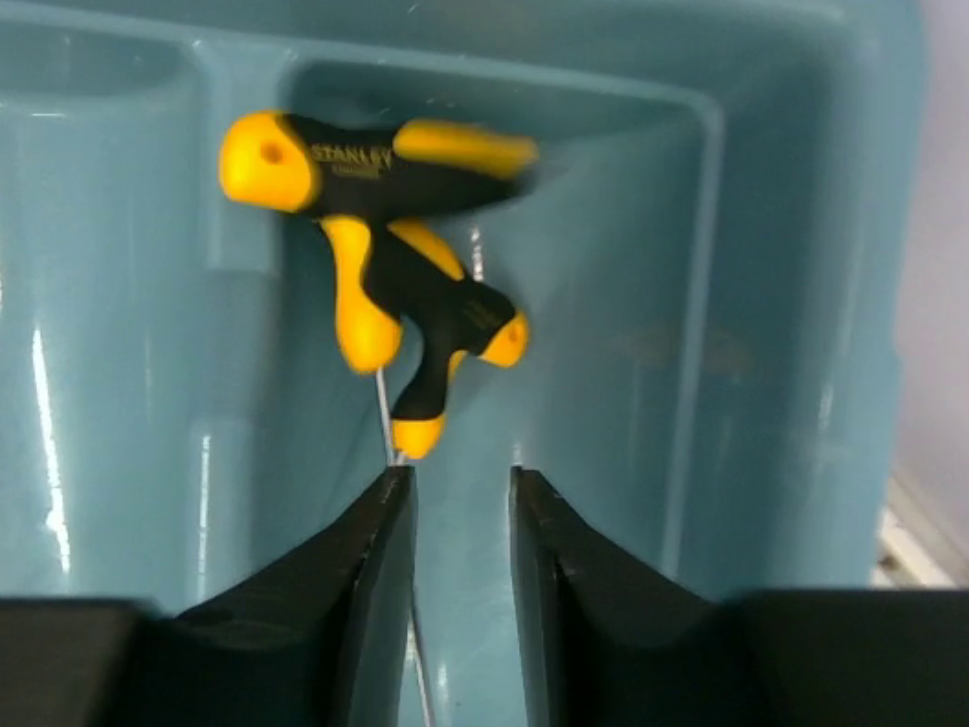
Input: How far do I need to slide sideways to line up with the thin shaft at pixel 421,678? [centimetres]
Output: left by 1.2 cm
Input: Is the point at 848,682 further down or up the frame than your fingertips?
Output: down
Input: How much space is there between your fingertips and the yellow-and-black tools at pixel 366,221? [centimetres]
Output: approx. 6.3 cm
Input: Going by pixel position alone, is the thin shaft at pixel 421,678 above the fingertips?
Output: no
